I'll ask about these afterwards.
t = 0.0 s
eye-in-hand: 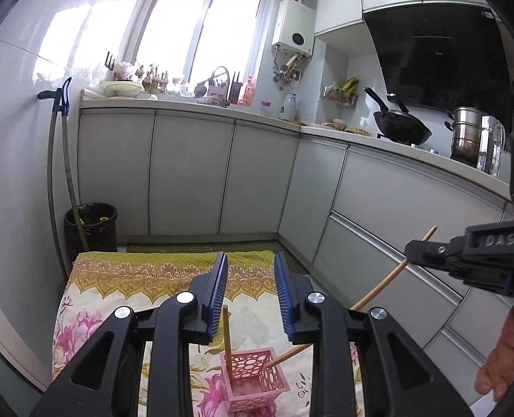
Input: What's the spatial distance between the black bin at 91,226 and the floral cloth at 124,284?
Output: 397 mm.
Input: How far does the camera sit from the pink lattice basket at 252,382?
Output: 261 mm.
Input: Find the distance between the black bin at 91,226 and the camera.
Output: 606 mm.
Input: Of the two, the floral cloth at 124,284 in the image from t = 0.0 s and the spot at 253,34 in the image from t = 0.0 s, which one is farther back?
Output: The spot at 253,34 in the image from t = 0.0 s.
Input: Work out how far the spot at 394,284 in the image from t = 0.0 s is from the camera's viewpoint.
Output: 628 mm.
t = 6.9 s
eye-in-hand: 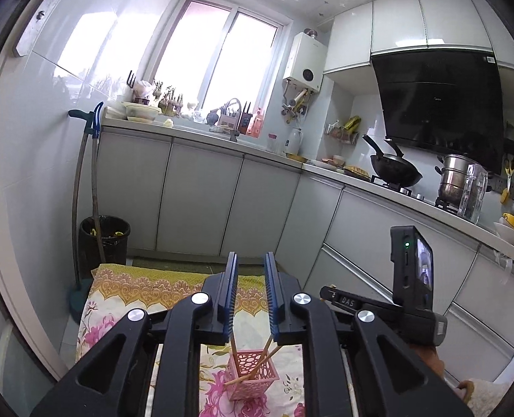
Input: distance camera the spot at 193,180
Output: 1080 mm.
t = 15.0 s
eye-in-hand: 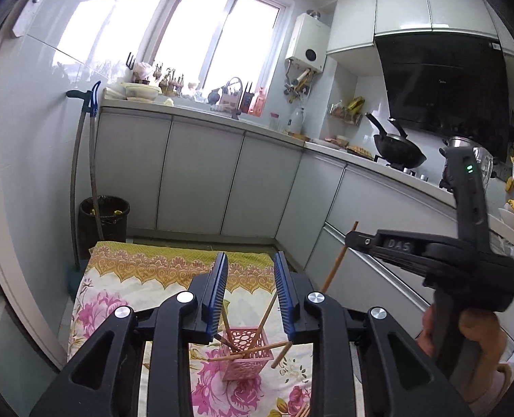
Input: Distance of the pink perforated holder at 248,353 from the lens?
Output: 280 mm.
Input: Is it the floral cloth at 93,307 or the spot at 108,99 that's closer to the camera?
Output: The floral cloth at 93,307.
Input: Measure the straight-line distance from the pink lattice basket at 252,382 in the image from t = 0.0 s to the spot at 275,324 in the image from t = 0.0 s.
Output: 158 mm.
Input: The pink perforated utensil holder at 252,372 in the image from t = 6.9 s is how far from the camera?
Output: 295 mm.
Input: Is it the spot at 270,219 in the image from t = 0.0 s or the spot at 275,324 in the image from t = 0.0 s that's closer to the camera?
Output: The spot at 275,324 in the image from t = 0.0 s.
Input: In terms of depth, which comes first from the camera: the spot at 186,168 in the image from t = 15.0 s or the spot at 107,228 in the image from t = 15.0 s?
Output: The spot at 107,228 in the image from t = 15.0 s.
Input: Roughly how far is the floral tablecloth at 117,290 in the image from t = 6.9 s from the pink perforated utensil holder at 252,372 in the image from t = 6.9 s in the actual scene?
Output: 411 mm.
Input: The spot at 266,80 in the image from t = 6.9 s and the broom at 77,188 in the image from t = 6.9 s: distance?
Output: 1749 mm.
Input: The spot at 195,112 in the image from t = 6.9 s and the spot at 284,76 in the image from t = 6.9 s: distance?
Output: 838 mm.
